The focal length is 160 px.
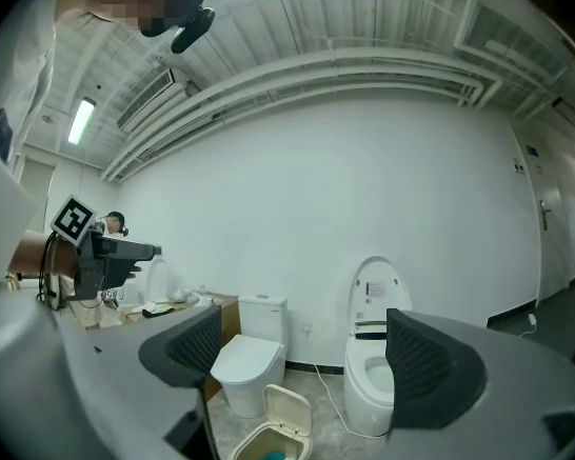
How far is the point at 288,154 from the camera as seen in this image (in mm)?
1371

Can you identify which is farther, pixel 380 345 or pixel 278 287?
pixel 278 287

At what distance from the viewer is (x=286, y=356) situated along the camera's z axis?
1.135 metres

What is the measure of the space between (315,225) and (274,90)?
138.2 cm

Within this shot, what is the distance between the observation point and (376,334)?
31.05 inches

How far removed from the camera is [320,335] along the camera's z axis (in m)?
1.077

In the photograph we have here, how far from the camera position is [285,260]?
1.245 meters

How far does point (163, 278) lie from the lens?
1416 mm

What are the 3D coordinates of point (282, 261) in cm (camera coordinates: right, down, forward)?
(-3.9, 25.2, 125.1)

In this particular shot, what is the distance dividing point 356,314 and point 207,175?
1933mm

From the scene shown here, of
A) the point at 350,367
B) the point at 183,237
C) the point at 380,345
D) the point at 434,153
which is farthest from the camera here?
the point at 183,237

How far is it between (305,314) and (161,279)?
1.518m

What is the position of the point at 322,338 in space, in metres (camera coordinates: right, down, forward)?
(0.265, 0.842, 1.068)

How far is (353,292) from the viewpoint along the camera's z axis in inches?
38.50

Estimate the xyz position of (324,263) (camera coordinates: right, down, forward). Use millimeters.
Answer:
(277, 252, 1146)

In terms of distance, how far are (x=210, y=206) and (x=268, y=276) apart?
948 millimetres

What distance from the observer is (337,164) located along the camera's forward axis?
3.989 feet

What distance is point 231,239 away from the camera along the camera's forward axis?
1437 millimetres

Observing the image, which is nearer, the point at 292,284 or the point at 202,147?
the point at 292,284

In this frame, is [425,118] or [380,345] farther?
[425,118]

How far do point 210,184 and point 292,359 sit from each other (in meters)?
1.877

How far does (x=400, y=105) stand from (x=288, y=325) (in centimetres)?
220.0

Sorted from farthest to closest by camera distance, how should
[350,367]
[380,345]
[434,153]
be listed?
[434,153] > [380,345] > [350,367]
